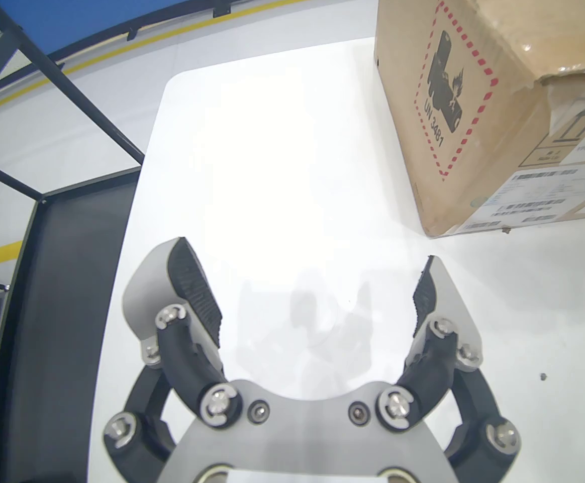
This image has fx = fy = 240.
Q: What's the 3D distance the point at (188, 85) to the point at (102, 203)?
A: about 429 millimetres
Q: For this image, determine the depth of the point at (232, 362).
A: about 218 millimetres
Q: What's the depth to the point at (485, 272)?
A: about 204 millimetres
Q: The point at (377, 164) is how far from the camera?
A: about 272 millimetres
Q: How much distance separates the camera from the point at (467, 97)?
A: about 137 millimetres
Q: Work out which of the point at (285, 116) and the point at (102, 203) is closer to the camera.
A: the point at (285, 116)
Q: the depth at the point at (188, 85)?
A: about 390 millimetres
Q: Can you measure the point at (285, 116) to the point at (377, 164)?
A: about 146 millimetres
